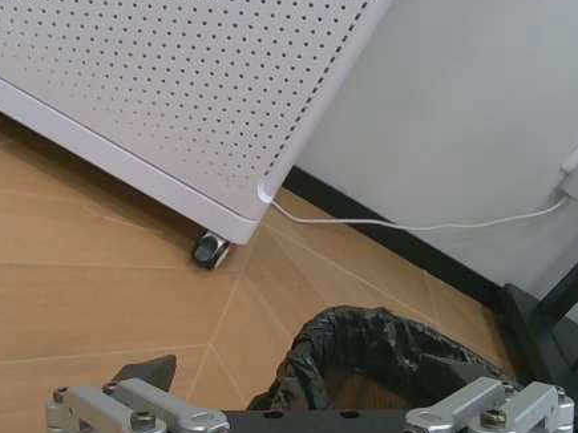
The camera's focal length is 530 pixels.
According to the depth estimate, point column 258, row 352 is 66.4 centimeters from the camera.
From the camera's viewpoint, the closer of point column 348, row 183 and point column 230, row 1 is point column 230, row 1.
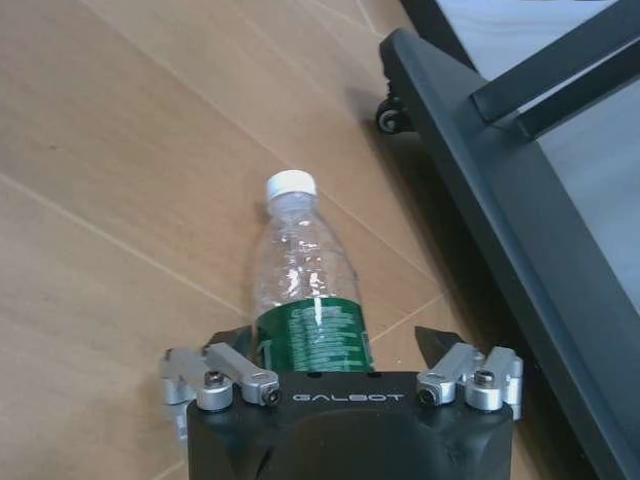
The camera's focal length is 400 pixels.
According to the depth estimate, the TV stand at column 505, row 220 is 36.6 centimeters from the camera.
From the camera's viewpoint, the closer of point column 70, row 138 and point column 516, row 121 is point column 70, row 138.
